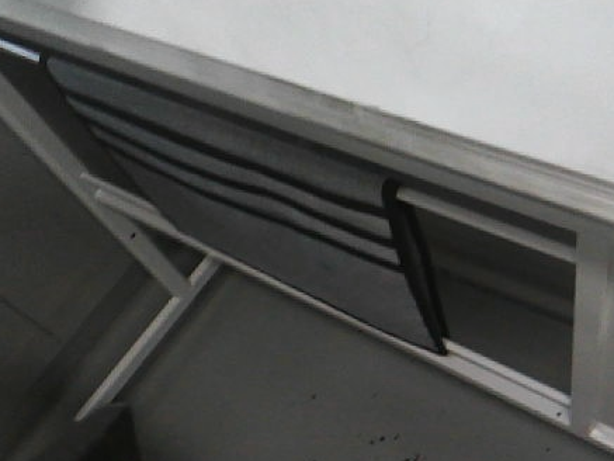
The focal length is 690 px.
**Question:** how far ahead of the gripper tips is the whiteboard at pixel (495,37) along its axis
Roughly is fine.
**Answer:** 23cm

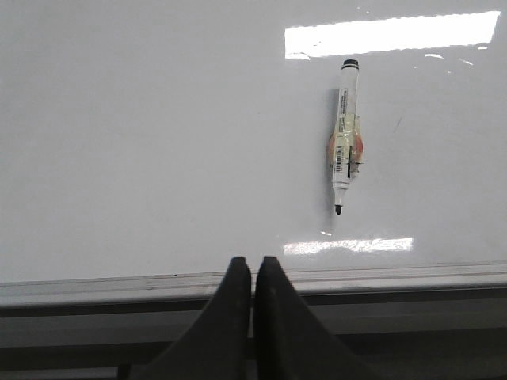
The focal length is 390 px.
**Question:** how far ahead of the gripper tips is the marker at pixel (345,143) along its axis
Roughly is fine.
**Answer:** 22cm

